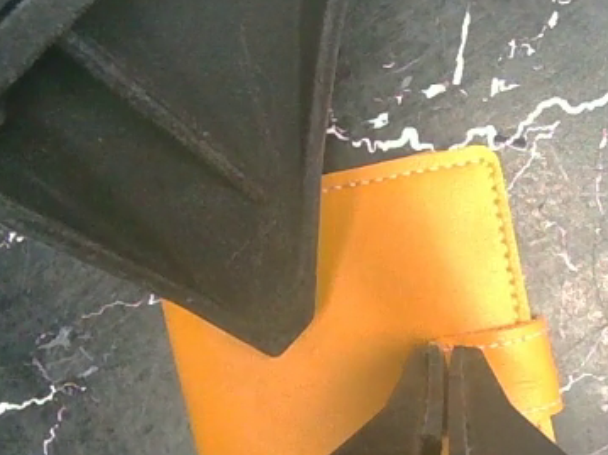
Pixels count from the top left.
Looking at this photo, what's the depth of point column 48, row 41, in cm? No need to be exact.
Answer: 9 cm.
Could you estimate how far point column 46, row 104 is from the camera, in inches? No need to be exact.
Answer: 4 in.
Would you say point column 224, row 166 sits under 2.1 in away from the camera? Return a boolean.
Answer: False
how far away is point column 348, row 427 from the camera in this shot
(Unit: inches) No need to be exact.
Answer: 6 in.
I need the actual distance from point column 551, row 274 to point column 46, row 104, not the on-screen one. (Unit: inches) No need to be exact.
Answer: 4 in.
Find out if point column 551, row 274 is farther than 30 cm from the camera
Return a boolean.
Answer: False
